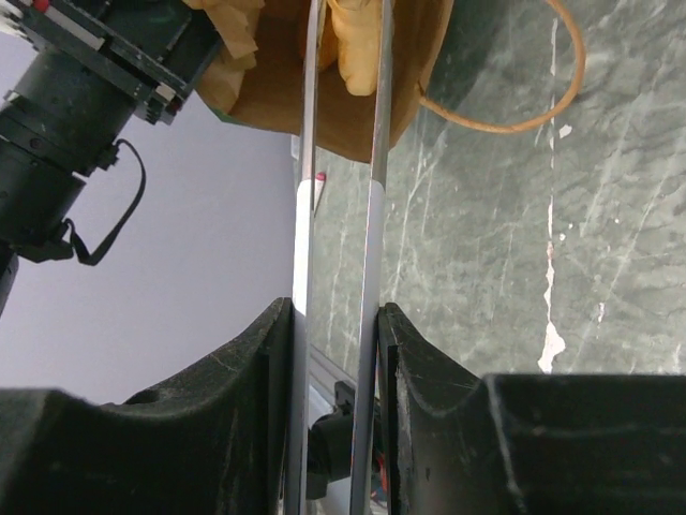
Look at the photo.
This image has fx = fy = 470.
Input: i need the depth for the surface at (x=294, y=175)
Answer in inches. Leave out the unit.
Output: 29.4
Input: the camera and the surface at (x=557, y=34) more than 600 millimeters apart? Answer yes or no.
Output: No
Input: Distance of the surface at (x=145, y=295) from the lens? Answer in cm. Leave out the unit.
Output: 67.7
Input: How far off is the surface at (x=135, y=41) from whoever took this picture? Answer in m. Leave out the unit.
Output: 0.276
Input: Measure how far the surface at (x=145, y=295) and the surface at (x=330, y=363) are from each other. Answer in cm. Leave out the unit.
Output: 28.5
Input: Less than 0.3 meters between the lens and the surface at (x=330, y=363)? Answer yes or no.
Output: No
